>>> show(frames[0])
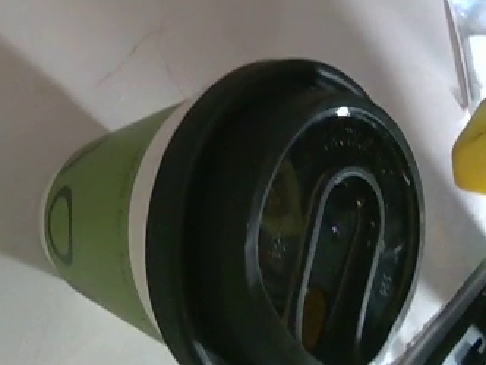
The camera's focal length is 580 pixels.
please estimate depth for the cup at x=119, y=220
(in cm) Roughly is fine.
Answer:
The cup at x=119, y=220 sits about 15 cm away.
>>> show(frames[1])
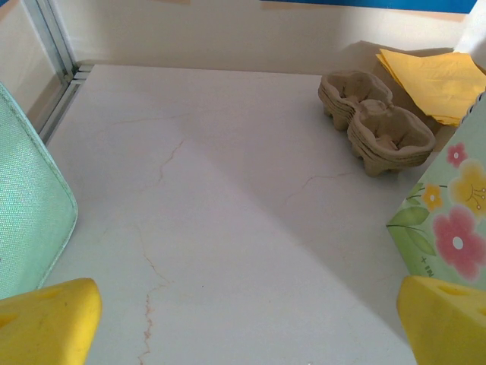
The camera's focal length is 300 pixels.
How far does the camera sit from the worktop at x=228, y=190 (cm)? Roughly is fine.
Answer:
It's about 42 cm away.
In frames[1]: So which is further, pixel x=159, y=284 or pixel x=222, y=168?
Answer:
I think pixel x=222, y=168.
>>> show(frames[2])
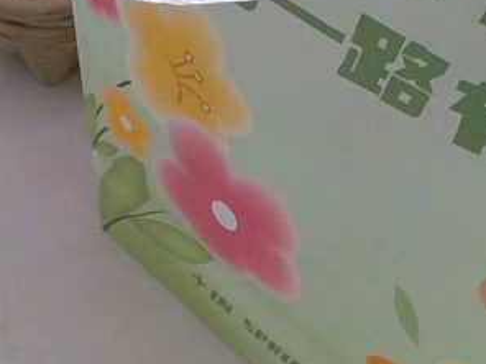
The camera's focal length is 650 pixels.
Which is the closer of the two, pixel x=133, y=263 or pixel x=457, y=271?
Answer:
It looks like pixel x=457, y=271 is nearer.
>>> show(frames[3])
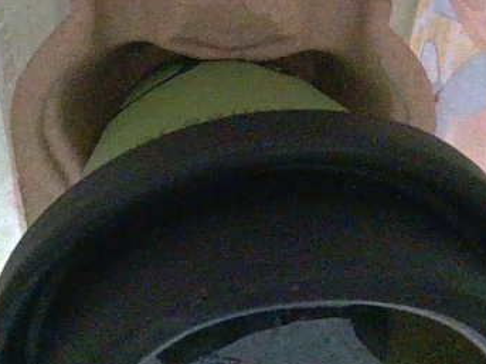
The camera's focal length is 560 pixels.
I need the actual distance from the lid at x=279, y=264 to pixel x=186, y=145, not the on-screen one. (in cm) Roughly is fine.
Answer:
approx 2 cm
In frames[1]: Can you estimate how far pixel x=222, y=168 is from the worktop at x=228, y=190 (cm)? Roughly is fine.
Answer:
The distance is about 4 cm.
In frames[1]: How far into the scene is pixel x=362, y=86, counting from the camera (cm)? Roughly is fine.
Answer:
I'd estimate 52 cm.
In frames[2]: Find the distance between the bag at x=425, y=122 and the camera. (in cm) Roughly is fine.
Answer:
About 14 cm.
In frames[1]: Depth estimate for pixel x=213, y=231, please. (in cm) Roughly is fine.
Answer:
I'd estimate 38 cm.
